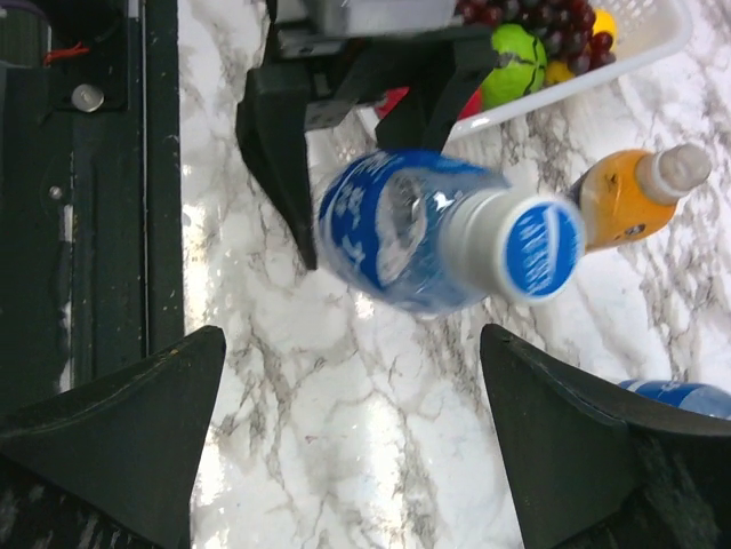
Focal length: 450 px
Would pushing the blue-labelled bottle near (425, 229) to the right, as seen from the camera, move it toward the small blue cap near (544, 248)? Yes
Looking at this photo, which side of the small blue cap near (544, 248) holds the blue-labelled bottle near (425, 229), right or left? Left
